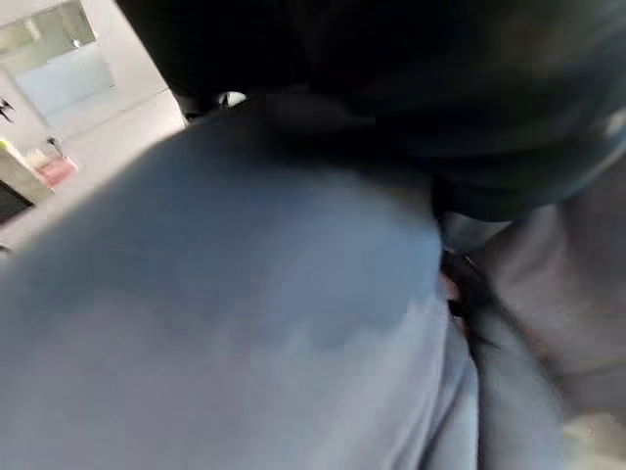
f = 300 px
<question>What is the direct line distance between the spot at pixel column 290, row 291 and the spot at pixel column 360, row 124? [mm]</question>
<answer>They're about 55 mm apart.</answer>
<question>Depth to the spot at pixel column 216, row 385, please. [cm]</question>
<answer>Depth: 7.8 cm.</answer>
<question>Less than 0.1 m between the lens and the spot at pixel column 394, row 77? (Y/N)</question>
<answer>Y</answer>
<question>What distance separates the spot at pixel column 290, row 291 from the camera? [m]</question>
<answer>It's roughly 0.085 m from the lens.</answer>
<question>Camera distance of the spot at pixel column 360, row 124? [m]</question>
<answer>Roughly 0.095 m.</answer>
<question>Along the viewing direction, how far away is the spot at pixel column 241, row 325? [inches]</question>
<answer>I'd say 3.2 in.</answer>
